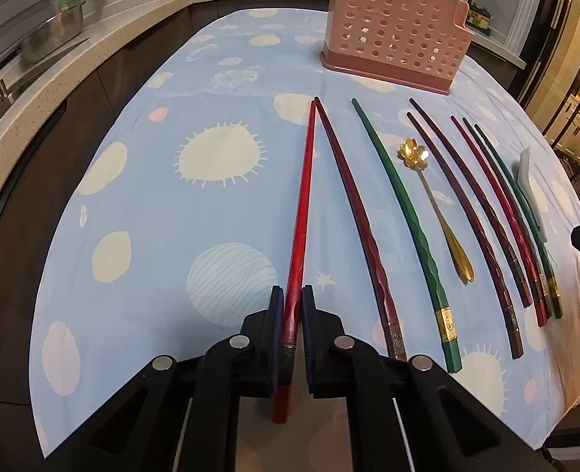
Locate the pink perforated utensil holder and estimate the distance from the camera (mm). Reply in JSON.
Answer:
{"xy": [394, 34], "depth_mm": 200}

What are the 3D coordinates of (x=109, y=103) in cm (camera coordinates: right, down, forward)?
(-33.4, -23.8, 32.9)

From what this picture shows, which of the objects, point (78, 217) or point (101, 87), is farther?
point (101, 87)

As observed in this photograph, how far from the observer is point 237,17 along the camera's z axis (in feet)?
1.211

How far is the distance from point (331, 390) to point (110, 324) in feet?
0.404

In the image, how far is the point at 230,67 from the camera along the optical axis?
24.3 cm

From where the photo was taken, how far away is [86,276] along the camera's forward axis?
12.2 centimetres

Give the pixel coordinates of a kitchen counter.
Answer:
(24,96)

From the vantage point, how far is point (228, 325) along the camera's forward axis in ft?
0.390

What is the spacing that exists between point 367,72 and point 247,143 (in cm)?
19.4

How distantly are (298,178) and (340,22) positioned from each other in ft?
0.673

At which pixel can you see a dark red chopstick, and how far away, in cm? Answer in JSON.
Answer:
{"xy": [359, 216], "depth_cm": 15.2}

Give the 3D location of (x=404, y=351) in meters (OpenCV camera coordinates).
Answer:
(0.060, 0.062, 0.115)

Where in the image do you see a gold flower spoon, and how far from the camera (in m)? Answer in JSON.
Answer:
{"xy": [435, 207], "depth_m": 0.162}

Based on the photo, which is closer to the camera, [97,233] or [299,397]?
[299,397]

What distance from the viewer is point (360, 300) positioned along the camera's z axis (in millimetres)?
129

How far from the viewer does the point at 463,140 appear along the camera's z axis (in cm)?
20.9

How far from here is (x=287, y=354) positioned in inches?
4.36

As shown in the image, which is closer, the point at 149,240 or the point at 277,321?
the point at 277,321

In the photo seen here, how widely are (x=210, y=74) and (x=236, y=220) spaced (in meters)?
0.201

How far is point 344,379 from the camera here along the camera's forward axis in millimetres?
65
